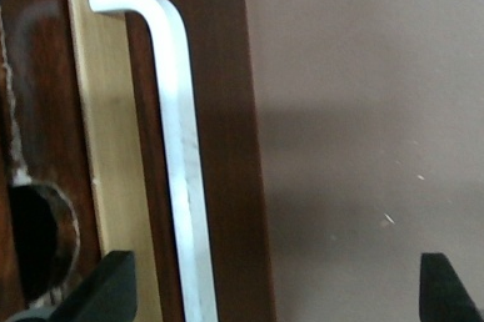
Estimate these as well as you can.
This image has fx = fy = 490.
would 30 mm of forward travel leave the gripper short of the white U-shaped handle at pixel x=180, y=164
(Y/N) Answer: N
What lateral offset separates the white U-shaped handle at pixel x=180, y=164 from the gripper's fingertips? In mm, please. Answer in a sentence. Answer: It comes to 36 mm left.
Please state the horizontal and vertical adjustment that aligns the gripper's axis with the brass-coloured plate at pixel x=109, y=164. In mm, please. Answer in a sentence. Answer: Aligning the claw with the brass-coloured plate at pixel x=109, y=164 in gripper coordinates takes 63 mm left and 35 mm up.
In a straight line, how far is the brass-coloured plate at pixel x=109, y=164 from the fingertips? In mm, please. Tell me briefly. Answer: About 75 mm.
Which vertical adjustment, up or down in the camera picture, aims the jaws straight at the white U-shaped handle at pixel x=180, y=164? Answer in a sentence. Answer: Go up to aim at the white U-shaped handle at pixel x=180, y=164.
